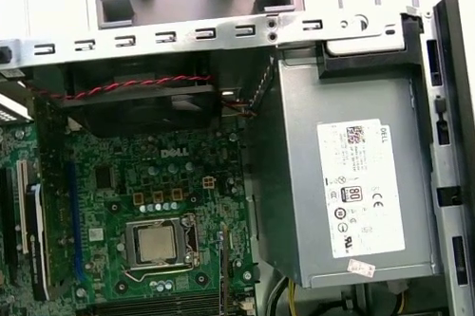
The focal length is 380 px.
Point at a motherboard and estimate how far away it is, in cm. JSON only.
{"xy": [111, 229], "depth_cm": 35.5}
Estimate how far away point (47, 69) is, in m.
0.21
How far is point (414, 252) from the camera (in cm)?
21.5
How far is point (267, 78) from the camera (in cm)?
24.7
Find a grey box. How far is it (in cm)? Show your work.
Location: (289, 194)
Opposite edges: (331, 82), (352, 283)
Span in the image = sqrt((352 - 331)^2 + (283 - 82)^2) = 202 px
True span: about 11.7 cm
Distance = focal length * true span / span in the image = 380 * 11.7 / 202 = 22.0 cm
